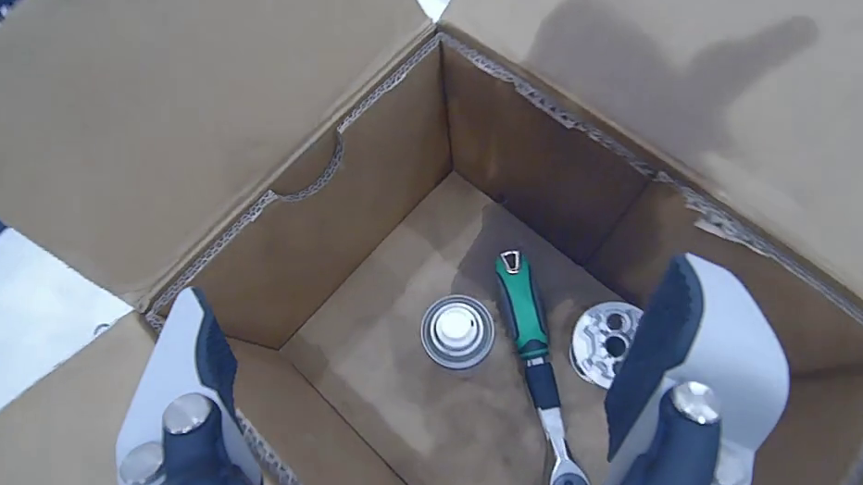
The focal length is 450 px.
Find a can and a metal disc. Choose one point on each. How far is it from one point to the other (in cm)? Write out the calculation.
Can: pixel (454, 331), depth ≈ 32.5 cm
Metal disc: pixel (590, 354), depth ≈ 29.3 cm
Gap across the image ≈ 9.0 cm
Depth gap = 32.5 − 29.3 = 3.2 cm
Total distance = √(gap across the image² + depth gap²) = √(9.0² + 3.2²) = 9.6 cm
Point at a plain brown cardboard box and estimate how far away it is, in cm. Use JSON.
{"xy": [179, 31], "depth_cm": 19.9}
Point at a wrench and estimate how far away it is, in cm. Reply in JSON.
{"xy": [533, 354], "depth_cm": 32.6}
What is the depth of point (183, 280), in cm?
23.1
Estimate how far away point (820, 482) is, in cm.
20.0
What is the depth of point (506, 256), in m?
0.36
